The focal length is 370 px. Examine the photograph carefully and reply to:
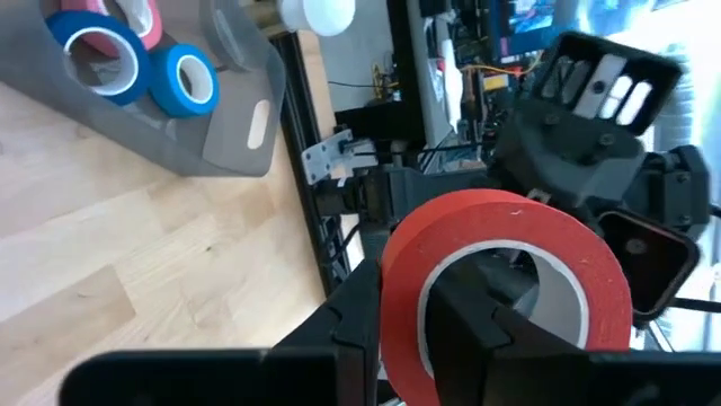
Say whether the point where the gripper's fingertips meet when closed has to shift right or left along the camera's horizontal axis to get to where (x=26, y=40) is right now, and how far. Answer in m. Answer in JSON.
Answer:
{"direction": "left", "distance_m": 0.188}

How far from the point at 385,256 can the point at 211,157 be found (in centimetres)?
31.0

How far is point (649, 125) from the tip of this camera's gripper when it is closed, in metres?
0.15

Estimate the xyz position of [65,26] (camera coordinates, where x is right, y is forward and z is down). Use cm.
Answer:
(-18.3, 22.3, -11.1)

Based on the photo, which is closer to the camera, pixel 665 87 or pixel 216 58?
pixel 665 87

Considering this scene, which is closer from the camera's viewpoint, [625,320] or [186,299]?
[625,320]

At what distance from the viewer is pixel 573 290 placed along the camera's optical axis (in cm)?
9.0

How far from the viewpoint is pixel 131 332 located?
0.944 feet

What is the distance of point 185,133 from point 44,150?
11.9cm

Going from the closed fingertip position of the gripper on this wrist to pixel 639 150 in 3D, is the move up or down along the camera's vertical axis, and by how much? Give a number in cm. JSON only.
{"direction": "up", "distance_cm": 4.5}

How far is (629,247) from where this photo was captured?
19.4cm

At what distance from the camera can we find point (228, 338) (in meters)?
0.39

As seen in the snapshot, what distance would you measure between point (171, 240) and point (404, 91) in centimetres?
56.4

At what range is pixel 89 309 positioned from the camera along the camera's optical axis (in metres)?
0.26

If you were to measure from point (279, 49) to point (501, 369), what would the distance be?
1.721 feet

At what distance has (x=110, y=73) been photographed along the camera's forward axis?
26.1 centimetres

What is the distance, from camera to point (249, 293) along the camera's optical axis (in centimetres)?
42.1

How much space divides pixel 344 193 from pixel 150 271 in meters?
0.28

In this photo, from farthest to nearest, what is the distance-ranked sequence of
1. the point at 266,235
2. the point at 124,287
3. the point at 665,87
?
the point at 266,235, the point at 124,287, the point at 665,87

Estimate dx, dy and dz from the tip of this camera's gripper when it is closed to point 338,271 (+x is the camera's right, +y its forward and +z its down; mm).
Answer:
(-50, 472, 84)

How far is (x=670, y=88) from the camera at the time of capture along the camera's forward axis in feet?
0.55

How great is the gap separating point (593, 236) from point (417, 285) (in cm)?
4.4

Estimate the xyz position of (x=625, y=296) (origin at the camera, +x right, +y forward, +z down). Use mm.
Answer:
(66, 91, 22)

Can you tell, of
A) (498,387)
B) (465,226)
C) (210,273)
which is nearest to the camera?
(498,387)

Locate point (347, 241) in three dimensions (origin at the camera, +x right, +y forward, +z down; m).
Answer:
(-0.025, 0.577, 0.056)

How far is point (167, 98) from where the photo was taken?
0.31 meters

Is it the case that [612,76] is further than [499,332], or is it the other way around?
[612,76]
